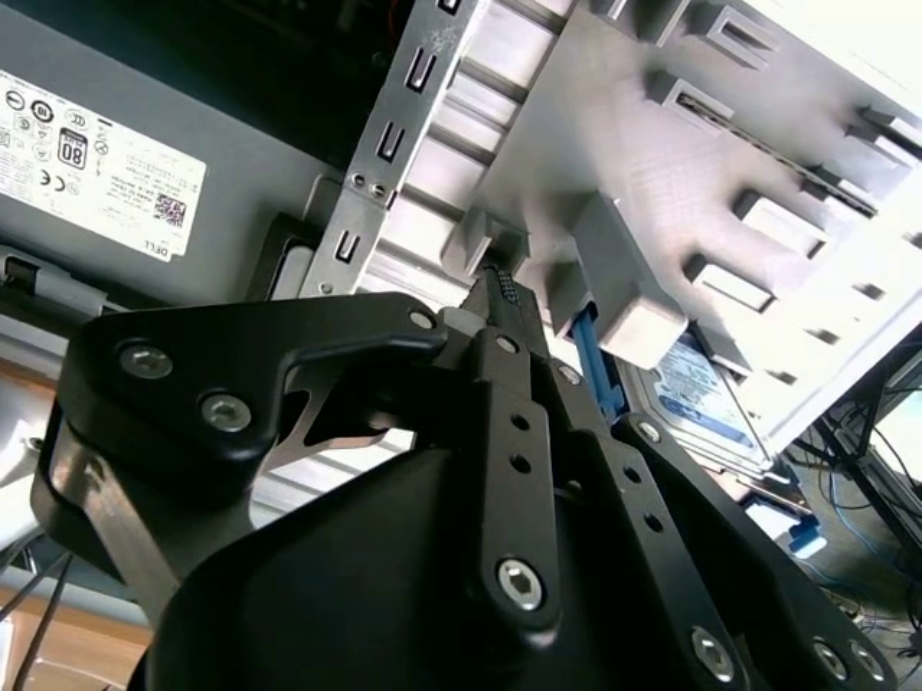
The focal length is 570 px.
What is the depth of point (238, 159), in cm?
18.6
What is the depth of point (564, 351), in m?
0.404
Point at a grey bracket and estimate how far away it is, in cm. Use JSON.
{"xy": [440, 29], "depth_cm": 15.2}
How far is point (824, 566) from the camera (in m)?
1.683
